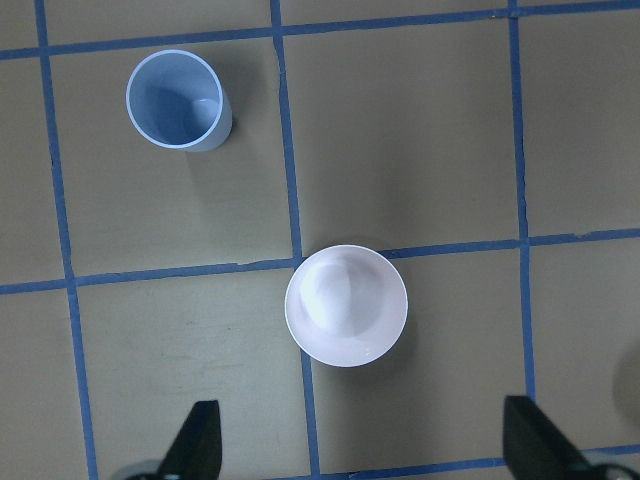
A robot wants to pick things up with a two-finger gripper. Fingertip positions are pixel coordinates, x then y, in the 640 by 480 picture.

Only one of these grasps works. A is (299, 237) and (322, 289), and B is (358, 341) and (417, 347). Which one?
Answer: A

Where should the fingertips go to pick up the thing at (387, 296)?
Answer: [[344, 322], [383, 366]]

